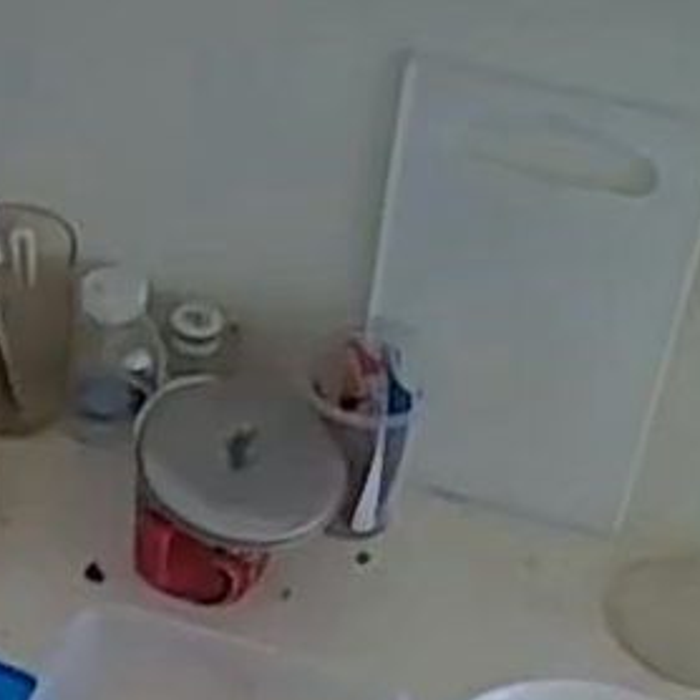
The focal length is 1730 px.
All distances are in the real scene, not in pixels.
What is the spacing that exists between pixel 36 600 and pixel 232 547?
100 mm

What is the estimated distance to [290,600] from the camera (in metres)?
0.811

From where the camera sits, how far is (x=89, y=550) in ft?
2.657

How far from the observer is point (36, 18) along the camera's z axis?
774 mm

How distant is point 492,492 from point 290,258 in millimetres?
151

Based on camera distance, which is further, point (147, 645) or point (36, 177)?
point (36, 177)

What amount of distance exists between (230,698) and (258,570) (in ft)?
0.330

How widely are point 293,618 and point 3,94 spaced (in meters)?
0.278

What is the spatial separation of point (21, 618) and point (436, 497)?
0.208m

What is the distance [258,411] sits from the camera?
76.3 cm

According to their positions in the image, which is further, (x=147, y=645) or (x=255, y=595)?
(x=255, y=595)

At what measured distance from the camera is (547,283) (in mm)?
780

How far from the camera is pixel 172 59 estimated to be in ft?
2.539

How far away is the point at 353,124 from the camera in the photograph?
0.770 m

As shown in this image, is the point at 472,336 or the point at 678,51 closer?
the point at 678,51

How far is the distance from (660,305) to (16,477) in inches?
12.69

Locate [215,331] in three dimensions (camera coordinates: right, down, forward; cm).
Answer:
(-6.4, -0.9, 82.6)

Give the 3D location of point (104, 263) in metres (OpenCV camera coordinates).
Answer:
(-0.118, -0.042, 0.829)

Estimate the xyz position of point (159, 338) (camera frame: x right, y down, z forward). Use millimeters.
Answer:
(-89, -5, 816)

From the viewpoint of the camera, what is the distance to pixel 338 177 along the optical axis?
79.0cm

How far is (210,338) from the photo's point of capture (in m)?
0.826
